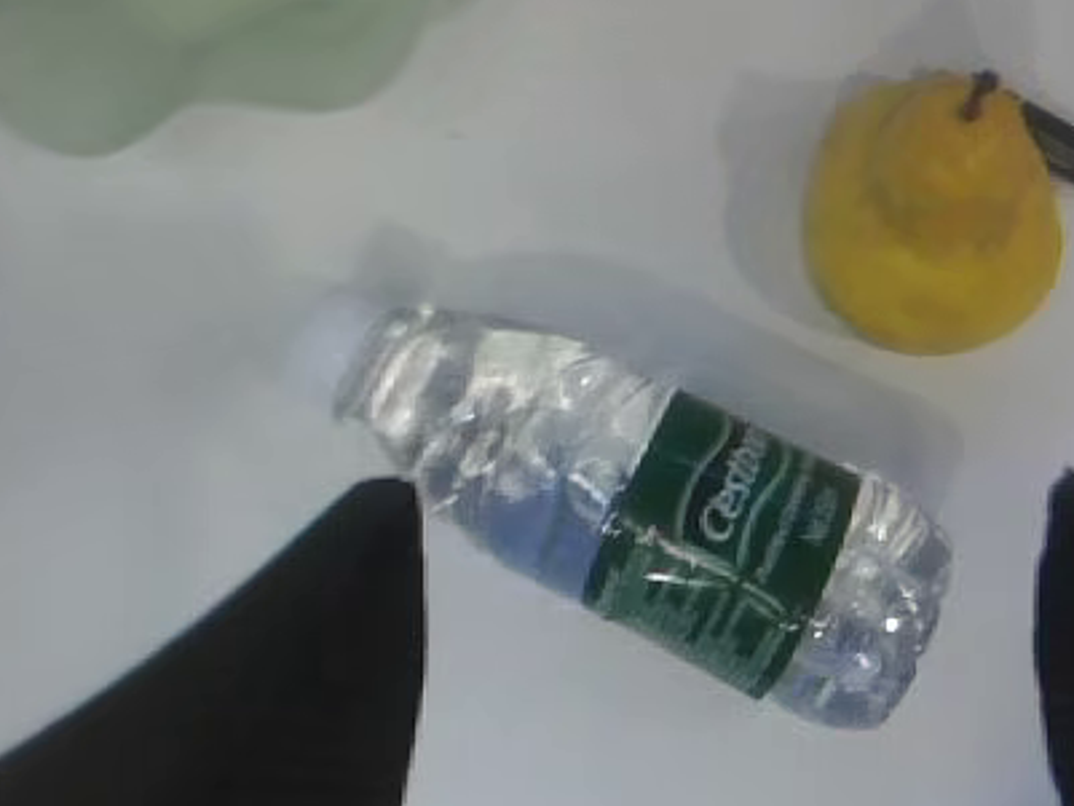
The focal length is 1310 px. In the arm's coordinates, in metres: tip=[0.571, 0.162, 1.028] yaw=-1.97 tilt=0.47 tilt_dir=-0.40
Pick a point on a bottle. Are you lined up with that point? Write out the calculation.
Bottle: at (775, 563)
Spot straight below the gripper: (714, 434)
Gap right in the picture ≈ 0.015 m
Gap up in the picture ≈ -0.030 m
Picture right, in the arm's axes = (cos(yaw), sin(yaw)) = (cos(-1.97), sin(-1.97)) = (-0.389, -0.921)
Picture up, in the arm's axes = (-sin(yaw), cos(yaw)) = (0.921, -0.389)
Move = gap right * picture right + gap up * picture up = 0.015 * (-0.389, -0.921) + (-0.030) * (0.921, -0.389) = (-0.033, -0.002) m
Target = tip + move = (0.571, 0.162) + (-0.033, -0.002) = (0.538, 0.160) m
Length of the move = sqrt((-0.033)^2 + (-0.002)^2) = 0.033 m
Lined up (within 0.02 m)? 0.033 >= 0.02, so no
